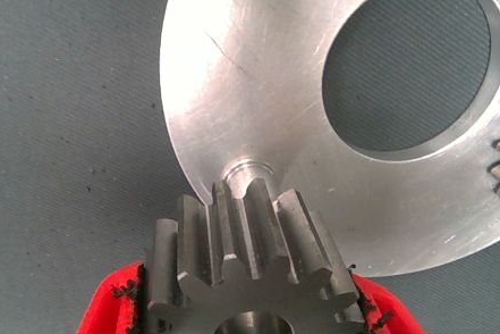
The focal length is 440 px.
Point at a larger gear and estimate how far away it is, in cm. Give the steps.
Position in the image: (252, 291)
Edges: (147, 293), (356, 293)
Span in the image = 356 − 147 = 209 px
True span ≈ 3.7 cm
Distance from the camera = focal length × true span ÷ span in the image = 440 × 3.7 ÷ 209 = 7.8 cm
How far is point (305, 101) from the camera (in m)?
0.124
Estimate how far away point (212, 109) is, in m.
0.123
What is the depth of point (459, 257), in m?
0.151
